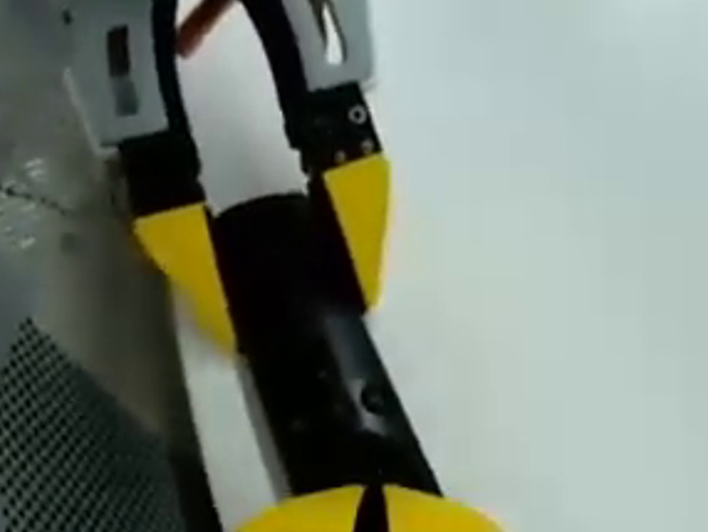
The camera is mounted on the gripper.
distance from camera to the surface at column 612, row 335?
approximately 16.7 cm

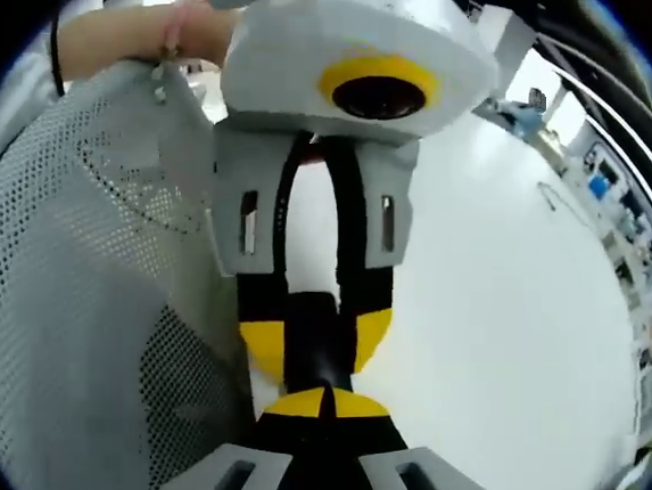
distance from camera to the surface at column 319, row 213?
approximately 21.1 cm

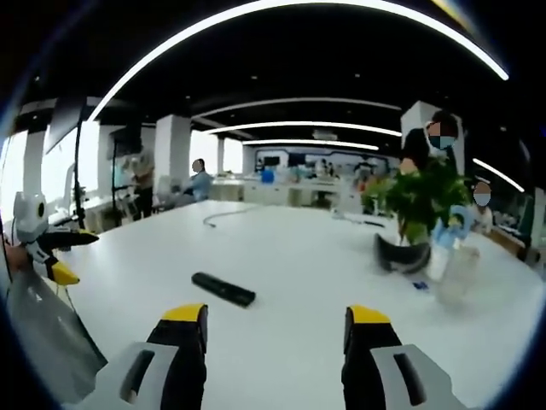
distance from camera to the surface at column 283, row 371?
approximately 17.2 cm

